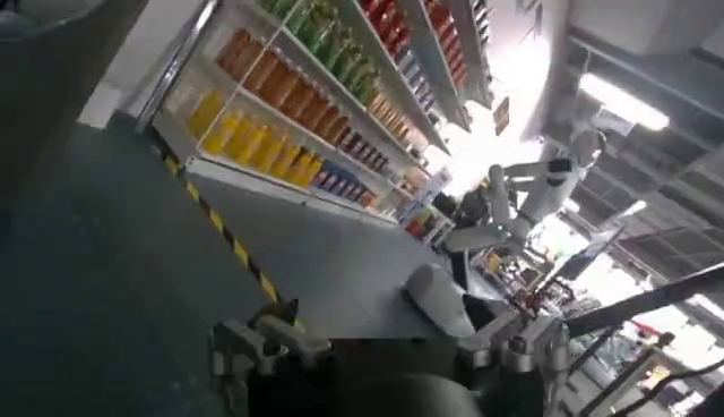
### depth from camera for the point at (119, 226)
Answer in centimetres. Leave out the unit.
101.6

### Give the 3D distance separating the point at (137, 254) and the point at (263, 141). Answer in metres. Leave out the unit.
1.047

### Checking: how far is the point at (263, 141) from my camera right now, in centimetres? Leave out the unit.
190.0

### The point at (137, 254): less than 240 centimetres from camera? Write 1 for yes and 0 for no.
1

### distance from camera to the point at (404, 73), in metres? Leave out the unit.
2.526

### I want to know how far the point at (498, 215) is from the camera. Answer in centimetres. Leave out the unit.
226.2

